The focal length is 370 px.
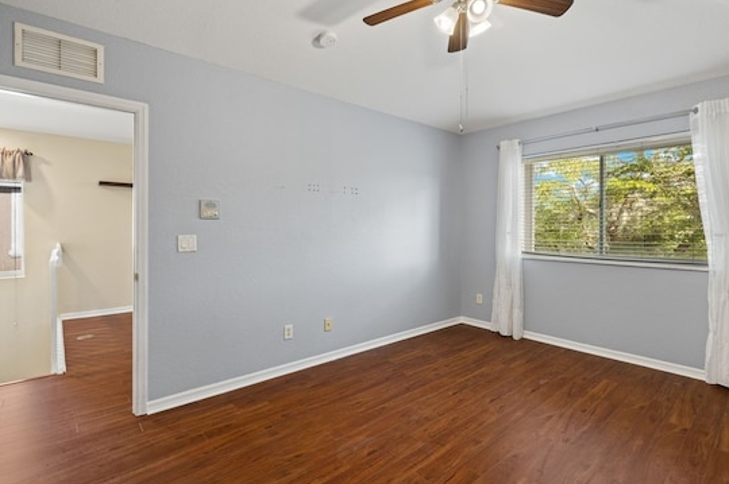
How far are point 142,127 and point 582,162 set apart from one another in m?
3.99

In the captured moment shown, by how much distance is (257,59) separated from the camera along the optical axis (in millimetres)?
2755

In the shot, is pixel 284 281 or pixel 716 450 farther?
pixel 284 281

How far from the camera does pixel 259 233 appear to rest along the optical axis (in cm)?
312

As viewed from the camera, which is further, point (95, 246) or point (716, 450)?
point (95, 246)

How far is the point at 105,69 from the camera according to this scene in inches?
95.5

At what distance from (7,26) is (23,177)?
372 centimetres

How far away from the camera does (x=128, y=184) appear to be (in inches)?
227

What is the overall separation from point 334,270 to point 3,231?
15.0ft

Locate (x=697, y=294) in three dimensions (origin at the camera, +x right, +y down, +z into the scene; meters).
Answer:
(2.83, 0.44, 2.99)

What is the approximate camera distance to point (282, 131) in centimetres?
320

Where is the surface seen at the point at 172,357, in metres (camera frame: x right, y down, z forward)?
(-1.36, 0.82, 2.74)

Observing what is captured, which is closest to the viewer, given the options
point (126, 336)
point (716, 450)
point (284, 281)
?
point (716, 450)

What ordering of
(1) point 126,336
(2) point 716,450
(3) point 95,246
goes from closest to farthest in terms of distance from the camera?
(2) point 716,450, (1) point 126,336, (3) point 95,246

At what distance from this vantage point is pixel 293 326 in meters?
3.34

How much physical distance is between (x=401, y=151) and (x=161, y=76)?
94.0 inches

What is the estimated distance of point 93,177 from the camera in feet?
18.1

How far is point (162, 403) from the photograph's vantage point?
8.81 ft

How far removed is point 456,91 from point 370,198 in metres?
1.34

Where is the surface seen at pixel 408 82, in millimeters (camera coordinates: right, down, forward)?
(390, -1386, 3126)

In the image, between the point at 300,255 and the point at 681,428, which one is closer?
the point at 681,428

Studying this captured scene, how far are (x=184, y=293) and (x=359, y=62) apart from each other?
2158mm

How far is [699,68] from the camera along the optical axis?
266cm
